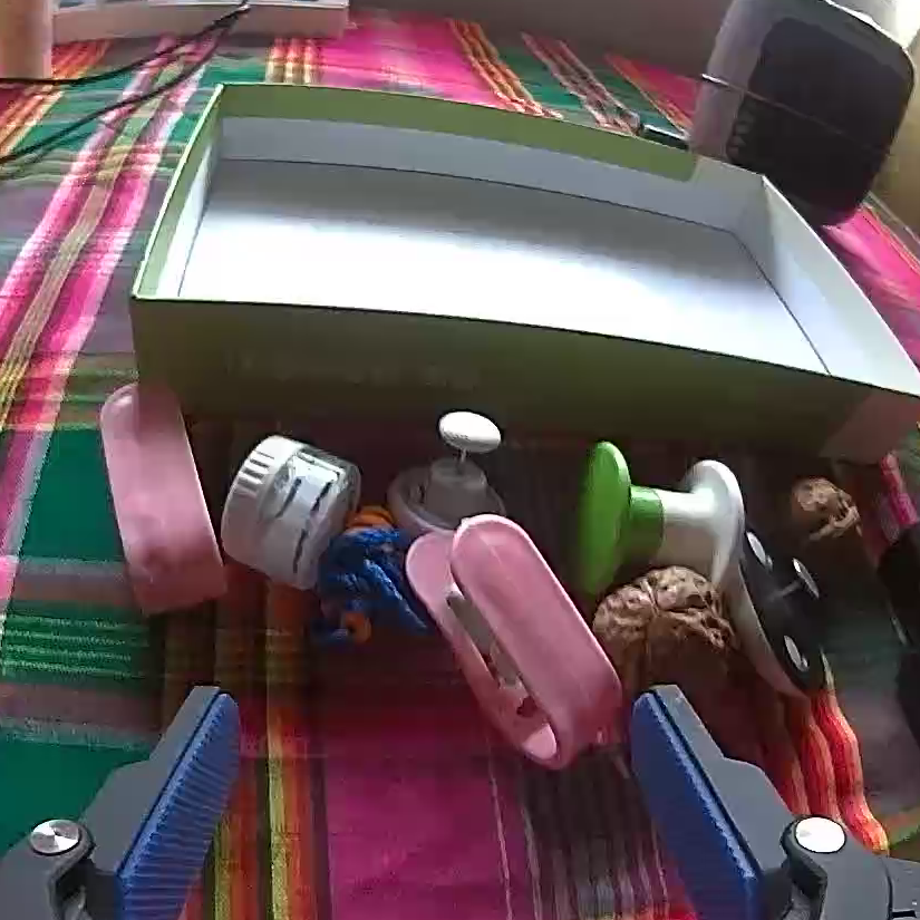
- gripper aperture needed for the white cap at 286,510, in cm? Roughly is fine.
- 2 centimetres
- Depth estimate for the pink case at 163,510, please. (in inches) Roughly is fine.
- 5 inches
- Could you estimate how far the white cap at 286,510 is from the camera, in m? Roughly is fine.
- 0.13 metres
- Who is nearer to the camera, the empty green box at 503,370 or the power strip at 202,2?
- the empty green box
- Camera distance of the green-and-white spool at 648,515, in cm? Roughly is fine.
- 14 centimetres
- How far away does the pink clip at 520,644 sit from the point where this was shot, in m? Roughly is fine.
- 0.12 metres
